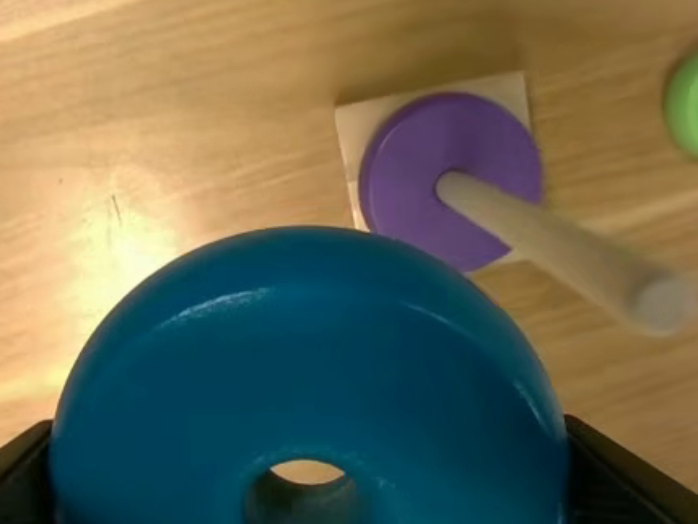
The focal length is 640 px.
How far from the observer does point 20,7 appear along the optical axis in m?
0.265

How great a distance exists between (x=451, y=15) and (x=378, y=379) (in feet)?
0.817

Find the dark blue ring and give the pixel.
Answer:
[179,394]

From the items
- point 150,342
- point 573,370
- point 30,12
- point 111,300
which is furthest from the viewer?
point 573,370

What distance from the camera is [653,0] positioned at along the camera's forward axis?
0.294m

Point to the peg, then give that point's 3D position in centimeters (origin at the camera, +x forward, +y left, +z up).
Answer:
[584,266], at (14.4, -5.1, -0.1)

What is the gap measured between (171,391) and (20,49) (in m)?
0.258

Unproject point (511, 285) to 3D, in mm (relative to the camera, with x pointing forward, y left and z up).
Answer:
(323, -80, -11)

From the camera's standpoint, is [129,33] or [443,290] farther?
[129,33]

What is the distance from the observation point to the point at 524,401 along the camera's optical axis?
0.079 meters

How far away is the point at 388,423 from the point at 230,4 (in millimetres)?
246

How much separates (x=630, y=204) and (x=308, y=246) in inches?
11.02

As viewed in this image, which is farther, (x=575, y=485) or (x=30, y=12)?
(x=30, y=12)

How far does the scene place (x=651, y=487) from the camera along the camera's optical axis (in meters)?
0.071

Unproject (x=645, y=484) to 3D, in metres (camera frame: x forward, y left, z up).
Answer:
(0.071, -0.031, -0.023)

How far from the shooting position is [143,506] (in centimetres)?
7.9

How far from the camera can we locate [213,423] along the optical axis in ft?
0.250

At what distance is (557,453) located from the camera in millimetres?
80

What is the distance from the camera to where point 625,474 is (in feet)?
0.240
